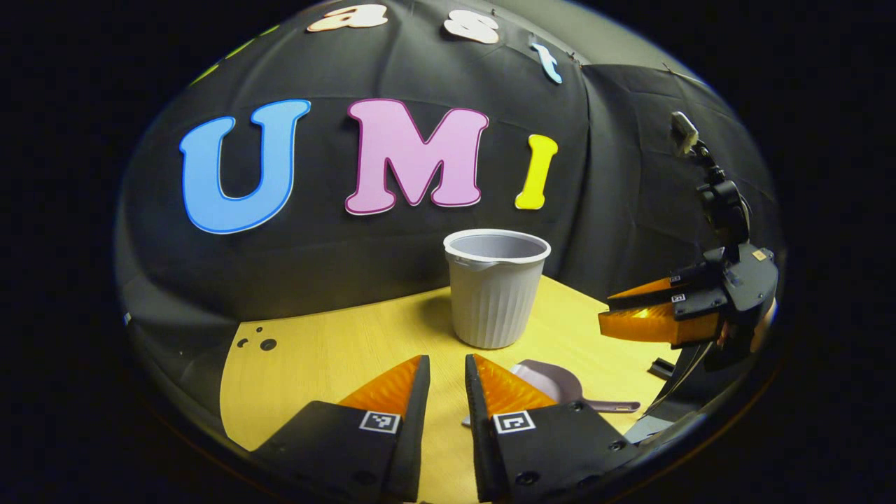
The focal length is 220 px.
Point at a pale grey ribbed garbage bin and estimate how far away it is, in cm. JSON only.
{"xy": [495, 288], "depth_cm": 41.2}
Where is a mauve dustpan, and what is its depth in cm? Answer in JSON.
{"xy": [560, 384], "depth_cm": 33.2}
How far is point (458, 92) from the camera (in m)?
0.475
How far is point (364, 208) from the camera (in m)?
0.514
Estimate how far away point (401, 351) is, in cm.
48.1
